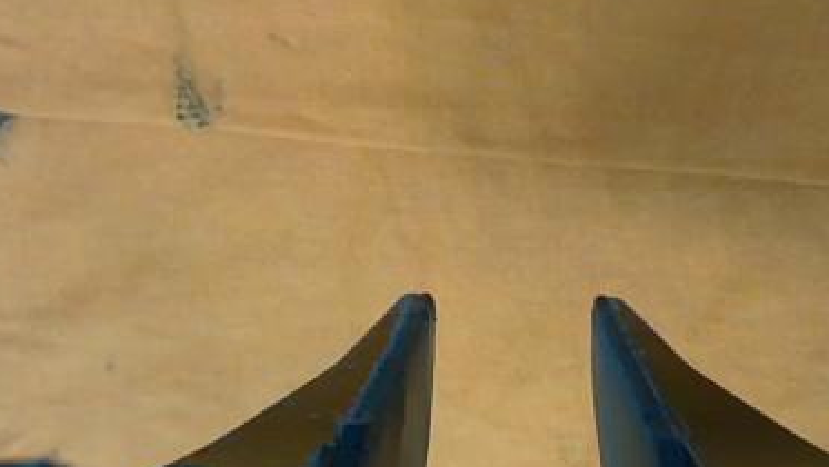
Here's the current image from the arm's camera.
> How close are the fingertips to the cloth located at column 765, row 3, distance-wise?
Distance is 2.6 inches.
